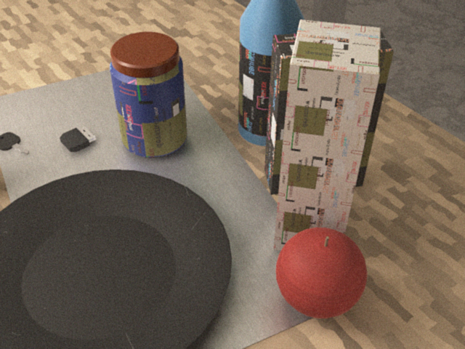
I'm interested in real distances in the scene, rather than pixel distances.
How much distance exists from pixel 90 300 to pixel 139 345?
7.0cm

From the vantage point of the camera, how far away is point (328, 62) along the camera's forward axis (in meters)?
0.408

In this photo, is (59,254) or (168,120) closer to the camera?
(59,254)

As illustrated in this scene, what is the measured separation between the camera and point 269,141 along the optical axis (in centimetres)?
58.9

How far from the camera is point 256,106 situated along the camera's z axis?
631mm

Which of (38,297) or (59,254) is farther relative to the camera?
(59,254)

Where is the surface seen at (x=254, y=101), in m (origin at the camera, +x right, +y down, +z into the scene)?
(0.025, -0.081, 0.627)

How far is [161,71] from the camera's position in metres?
0.573

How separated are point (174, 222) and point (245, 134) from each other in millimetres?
160

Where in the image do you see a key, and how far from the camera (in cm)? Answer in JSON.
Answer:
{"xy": [11, 142], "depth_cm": 66.1}

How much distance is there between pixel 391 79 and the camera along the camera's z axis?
2297 millimetres

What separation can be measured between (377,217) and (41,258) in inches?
13.26

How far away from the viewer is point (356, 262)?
46.2cm

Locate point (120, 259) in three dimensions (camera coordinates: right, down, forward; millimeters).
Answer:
(-107, 80, 537)

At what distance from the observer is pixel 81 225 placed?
56.7 centimetres

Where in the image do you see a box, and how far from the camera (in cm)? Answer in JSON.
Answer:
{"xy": [325, 125], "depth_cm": 43.8}

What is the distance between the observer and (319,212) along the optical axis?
50.4 cm

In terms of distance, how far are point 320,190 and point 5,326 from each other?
0.952ft

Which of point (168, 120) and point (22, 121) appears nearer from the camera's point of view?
point (168, 120)
